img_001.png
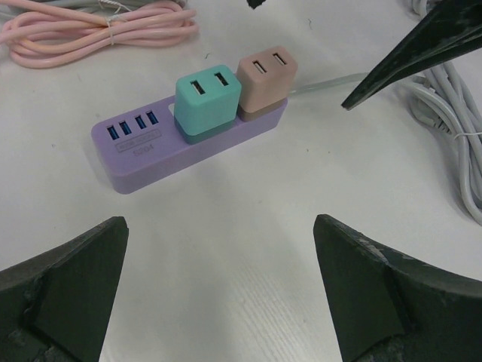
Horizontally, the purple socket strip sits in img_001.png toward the left.
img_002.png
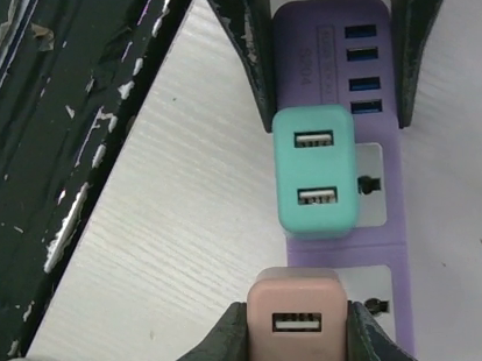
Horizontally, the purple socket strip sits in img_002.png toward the right.
